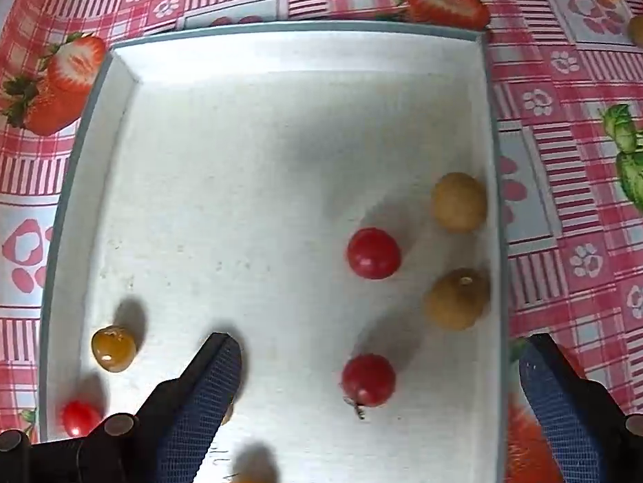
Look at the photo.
To blur out the brown fruit near x=458, y=295 for privacy, which half of the image can stay sharp, right or left?
=> left
In a selfie-style mirrored version of this photo, is the brown fruit near x=458, y=295 on the right side?
=> no
